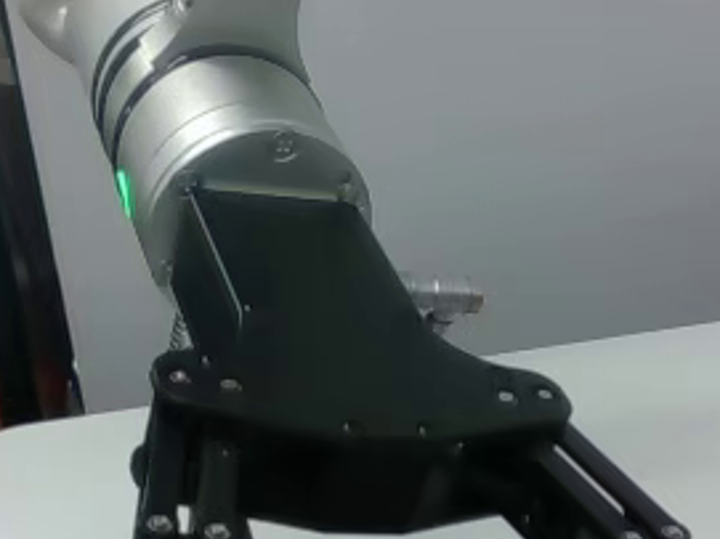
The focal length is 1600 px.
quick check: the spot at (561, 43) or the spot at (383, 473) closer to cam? The spot at (383, 473)
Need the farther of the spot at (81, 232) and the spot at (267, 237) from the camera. The spot at (81, 232)
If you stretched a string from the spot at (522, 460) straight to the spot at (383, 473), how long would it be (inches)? 1.3 inches
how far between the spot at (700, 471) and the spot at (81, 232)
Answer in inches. 15.0 inches
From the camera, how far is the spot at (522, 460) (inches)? 13.4 inches
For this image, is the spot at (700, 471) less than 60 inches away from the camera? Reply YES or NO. YES
